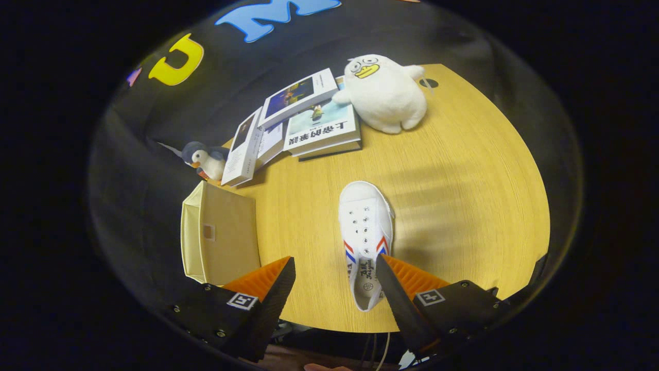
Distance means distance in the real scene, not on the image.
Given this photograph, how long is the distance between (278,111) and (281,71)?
0.279 meters

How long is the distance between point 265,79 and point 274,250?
678 millimetres

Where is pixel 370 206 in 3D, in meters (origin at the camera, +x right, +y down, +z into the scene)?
(0.055, 0.025, 0.259)

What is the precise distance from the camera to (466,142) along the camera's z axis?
250 millimetres

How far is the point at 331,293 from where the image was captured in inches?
11.50

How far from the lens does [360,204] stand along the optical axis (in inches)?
10.52

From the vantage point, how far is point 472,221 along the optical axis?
0.218m

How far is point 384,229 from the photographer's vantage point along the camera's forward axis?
0.241 metres

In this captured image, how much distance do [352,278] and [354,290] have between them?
0.024 metres

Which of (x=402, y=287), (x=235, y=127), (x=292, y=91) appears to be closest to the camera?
(x=402, y=287)

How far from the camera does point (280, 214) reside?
396mm

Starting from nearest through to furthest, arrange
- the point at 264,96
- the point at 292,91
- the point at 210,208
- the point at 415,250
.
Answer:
1. the point at 415,250
2. the point at 210,208
3. the point at 292,91
4. the point at 264,96

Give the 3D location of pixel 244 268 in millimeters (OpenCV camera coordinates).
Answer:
(-222, 213, 331)

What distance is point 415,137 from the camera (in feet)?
0.988

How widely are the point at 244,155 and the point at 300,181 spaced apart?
0.595 feet

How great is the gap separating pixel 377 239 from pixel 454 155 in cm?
23.1

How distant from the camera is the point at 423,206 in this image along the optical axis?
26.6 cm

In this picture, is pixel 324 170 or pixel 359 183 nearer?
pixel 359 183

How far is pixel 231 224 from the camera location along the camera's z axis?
35.0 centimetres

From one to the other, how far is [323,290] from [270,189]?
31.8 centimetres

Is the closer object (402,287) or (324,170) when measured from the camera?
(402,287)

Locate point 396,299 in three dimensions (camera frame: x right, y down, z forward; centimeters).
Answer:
(4.0, 7.9, 8.3)

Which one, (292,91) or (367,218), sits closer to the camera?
(367,218)
